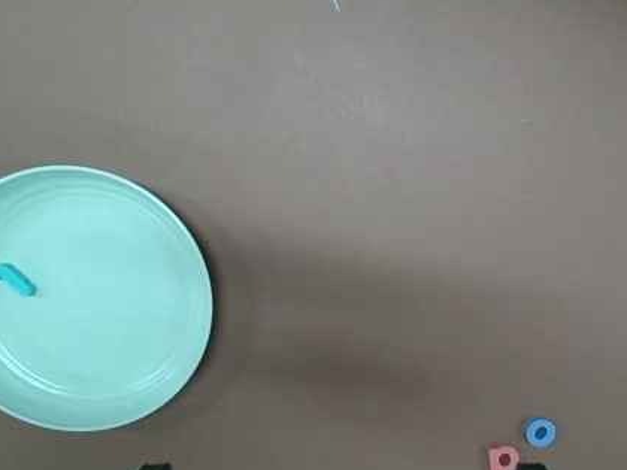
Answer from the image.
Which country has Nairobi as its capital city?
Kenya
How far is the point at (420, 449) from me, looking through this camera (centimetres)? Roughly is fine.
47cm.
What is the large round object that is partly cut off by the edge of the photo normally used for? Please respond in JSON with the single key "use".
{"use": "serving or holding food"}
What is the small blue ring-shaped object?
A letter O or number zero
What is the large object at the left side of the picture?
It is a light green plate.
The green plate located at (124, 339) is how far from the camera (centimetres)? Roughly is fine.
46cm.
distance camera the point at (112, 361)
Measure in centimetres. Roughly is fine.
46cm.
Would you say the point at (11, 0) sits under 18cm away from the camera? Answer yes or no.
No.
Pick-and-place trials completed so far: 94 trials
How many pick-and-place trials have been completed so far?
94 trials
